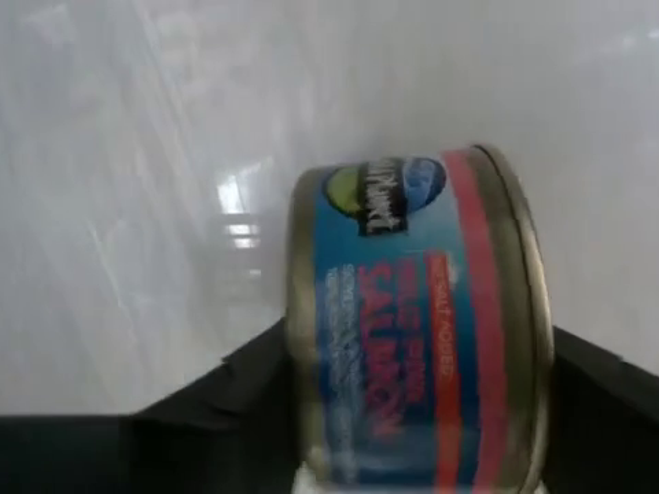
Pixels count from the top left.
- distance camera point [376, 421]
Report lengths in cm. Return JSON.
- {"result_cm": 7.6}
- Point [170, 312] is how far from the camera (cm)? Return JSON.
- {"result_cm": 16.7}
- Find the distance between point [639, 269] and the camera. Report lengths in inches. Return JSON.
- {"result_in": 6.5}
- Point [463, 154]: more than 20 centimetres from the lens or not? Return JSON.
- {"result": false}
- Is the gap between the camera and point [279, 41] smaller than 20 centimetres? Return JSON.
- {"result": true}
